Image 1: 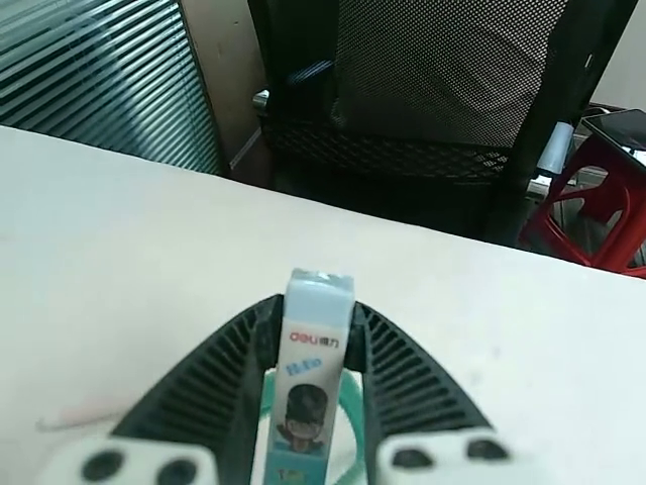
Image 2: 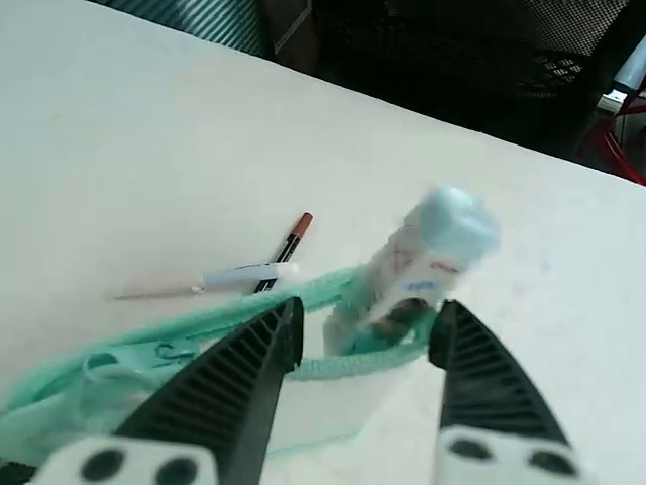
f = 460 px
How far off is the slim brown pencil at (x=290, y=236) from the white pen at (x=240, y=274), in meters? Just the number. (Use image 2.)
0.053
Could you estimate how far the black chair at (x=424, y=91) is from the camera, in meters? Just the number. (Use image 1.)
0.663
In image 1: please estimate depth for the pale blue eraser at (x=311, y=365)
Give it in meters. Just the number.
0.126
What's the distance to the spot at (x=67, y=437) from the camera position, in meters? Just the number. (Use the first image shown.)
0.319
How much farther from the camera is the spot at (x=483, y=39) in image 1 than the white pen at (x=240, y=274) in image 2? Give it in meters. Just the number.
0.234
